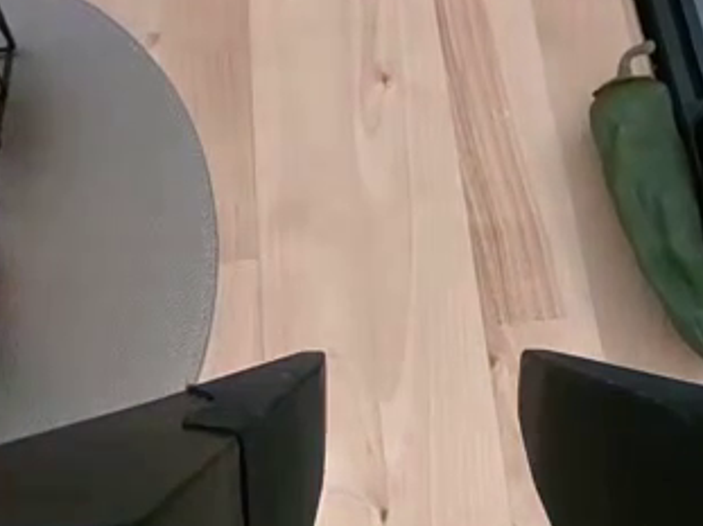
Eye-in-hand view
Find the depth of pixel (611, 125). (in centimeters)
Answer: 31.2
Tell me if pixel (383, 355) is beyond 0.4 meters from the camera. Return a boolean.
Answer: False
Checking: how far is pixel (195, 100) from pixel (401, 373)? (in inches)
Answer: 6.9
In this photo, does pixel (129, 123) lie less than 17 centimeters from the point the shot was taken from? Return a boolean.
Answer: False
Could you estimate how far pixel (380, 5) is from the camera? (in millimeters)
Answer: 389
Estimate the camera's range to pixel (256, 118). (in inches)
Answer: 14.4
